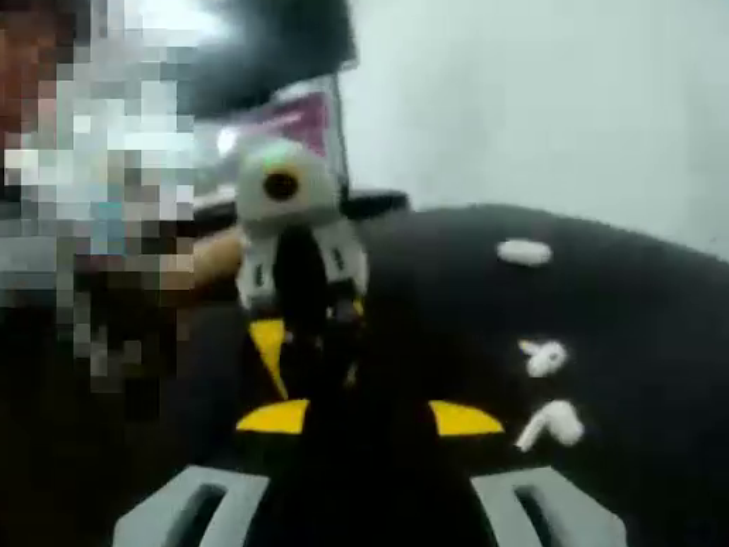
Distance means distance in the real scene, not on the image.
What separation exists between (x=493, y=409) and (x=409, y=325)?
98 millimetres

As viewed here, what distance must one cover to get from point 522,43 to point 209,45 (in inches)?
35.91

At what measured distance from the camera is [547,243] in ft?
1.197

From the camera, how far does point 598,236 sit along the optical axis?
36.6cm

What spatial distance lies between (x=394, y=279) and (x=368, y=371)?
15.1 centimetres

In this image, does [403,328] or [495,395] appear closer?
[495,395]

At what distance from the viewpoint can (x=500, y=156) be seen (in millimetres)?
703

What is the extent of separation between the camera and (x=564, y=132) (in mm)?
476

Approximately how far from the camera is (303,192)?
201 mm

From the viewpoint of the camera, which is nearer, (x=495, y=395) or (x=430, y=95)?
(x=495, y=395)

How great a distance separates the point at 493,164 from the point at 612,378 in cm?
75.8

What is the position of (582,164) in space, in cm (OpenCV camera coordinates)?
(44.6, -22.1, 46.0)

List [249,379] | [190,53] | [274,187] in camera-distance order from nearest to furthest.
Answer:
[249,379], [274,187], [190,53]

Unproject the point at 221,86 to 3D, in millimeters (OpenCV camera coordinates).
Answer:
(-450, -576, 716)

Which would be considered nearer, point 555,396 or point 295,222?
point 555,396

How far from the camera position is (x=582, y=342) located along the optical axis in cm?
15.2

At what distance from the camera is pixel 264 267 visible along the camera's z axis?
201mm

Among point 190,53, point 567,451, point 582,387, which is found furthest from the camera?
point 190,53

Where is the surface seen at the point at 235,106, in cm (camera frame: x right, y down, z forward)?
(-40.0, -50.9, 75.1)

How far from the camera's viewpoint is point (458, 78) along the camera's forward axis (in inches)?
29.18

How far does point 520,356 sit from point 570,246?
0.278m

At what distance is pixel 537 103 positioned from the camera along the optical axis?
1.693 feet

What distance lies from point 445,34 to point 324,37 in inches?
17.14
